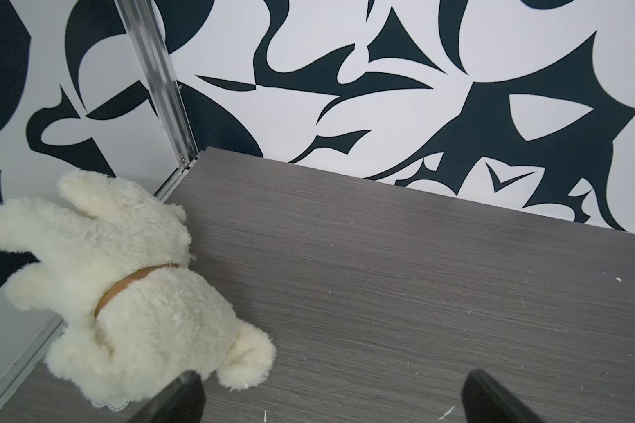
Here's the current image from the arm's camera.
Question: I want to know the distance between the gripper fingertips and the white plush toy located at (x=112, y=253). (in centimeters) Reply in plain English.
Answer: The gap from the gripper tips to the white plush toy located at (x=112, y=253) is around 25.8 centimeters.

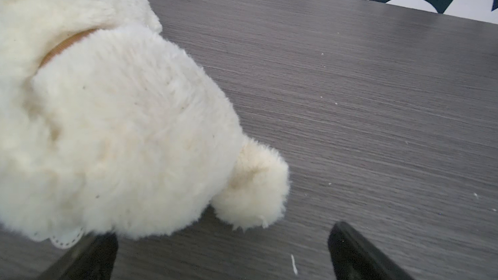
Question: I want to know the distance between the gripper fingertips and the white plush toy located at (x=79, y=121). (in centimeters) Reply in plain English.
Answer: The gap from the gripper tips to the white plush toy located at (x=79, y=121) is around 7.0 centimeters.

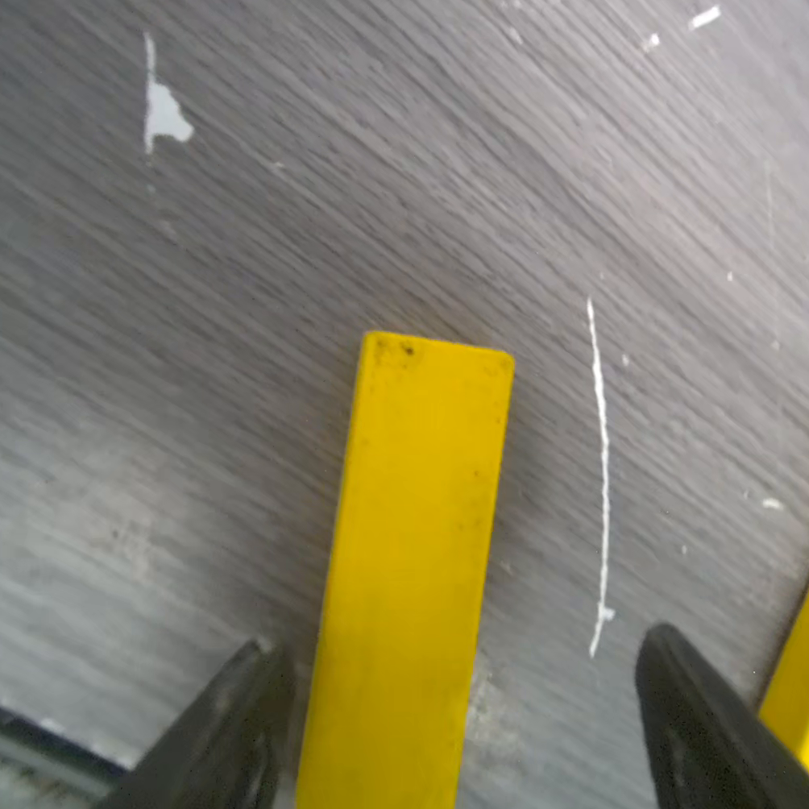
Question: I want to know the distance between the gripper fingertips and the yellow bar located at (x=433, y=392). (in centimeters) Reply in plain English.
Answer: The gap from the gripper tips to the yellow bar located at (x=433, y=392) is around 4.4 centimeters.

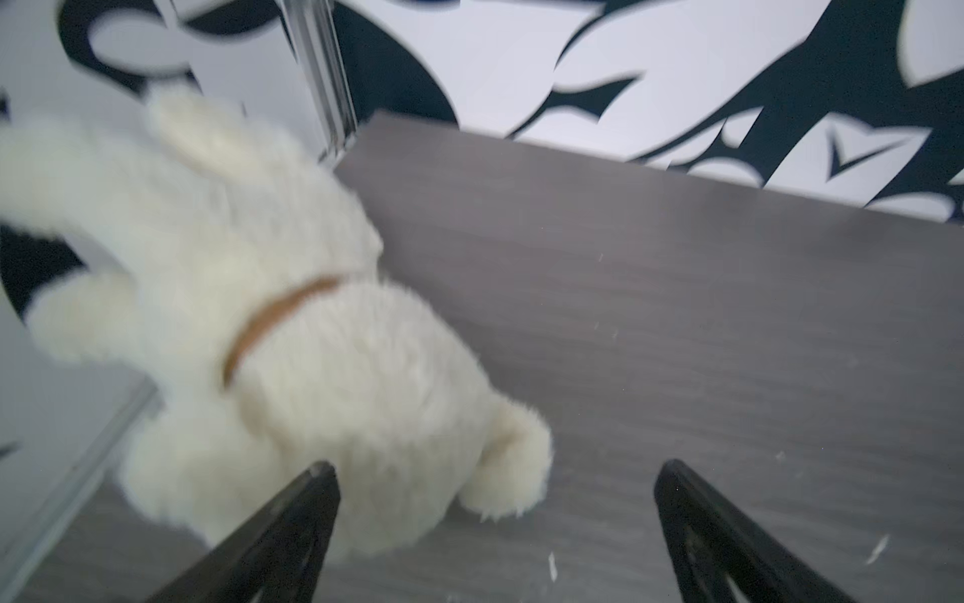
Question: I want to know the distance between the gripper fingertips and the white plush toy located at (x=303, y=363). (in centimeters) Reply in plain English.
Answer: The gap from the gripper tips to the white plush toy located at (x=303, y=363) is around 6.8 centimeters.

